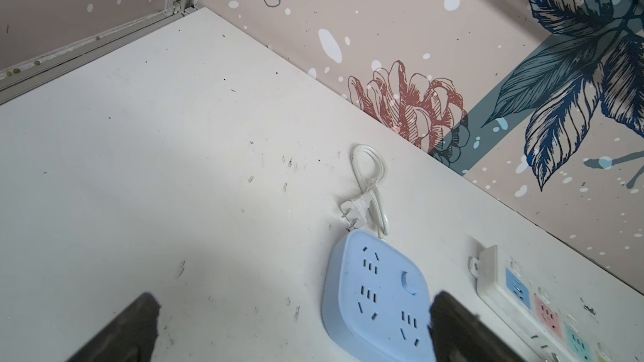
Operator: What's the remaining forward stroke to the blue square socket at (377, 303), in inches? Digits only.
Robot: 3.6
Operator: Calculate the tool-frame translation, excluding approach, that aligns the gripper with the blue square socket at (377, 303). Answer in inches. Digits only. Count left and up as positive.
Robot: -2.9, -5.1
